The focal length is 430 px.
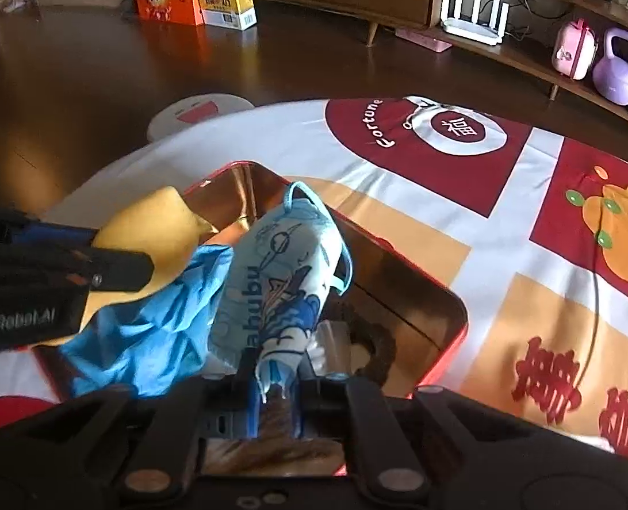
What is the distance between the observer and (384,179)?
0.364 m

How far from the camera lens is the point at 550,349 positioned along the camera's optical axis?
25.5 centimetres

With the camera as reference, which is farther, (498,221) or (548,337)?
(498,221)

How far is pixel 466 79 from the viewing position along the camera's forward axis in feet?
4.918

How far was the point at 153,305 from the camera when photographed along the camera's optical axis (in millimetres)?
213

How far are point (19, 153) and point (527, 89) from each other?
1981 millimetres

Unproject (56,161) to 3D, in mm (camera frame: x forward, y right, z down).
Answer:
(1254, -876, -324)

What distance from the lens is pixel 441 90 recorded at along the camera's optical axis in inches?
56.58

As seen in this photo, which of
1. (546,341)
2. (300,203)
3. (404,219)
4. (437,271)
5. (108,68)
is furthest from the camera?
(108,68)

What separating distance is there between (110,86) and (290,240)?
1774mm

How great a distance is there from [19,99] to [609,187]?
218.1 centimetres

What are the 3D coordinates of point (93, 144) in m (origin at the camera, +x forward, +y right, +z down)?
(1.297, -0.748, -0.383)

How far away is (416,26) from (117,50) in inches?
55.71

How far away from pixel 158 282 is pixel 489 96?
5.089 ft

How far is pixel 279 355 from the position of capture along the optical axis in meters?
0.109

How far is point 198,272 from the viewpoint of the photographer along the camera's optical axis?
243 mm

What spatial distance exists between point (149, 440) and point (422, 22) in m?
1.710

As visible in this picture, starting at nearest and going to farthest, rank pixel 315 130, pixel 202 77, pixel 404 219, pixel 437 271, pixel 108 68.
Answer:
pixel 437 271, pixel 404 219, pixel 315 130, pixel 202 77, pixel 108 68

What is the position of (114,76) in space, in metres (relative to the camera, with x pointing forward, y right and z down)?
(1.616, -0.857, -0.791)

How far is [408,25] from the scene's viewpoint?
147.5cm

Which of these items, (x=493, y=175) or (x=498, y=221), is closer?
(x=498, y=221)

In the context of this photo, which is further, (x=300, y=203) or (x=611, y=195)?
(x=611, y=195)

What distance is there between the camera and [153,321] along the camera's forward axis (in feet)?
0.692
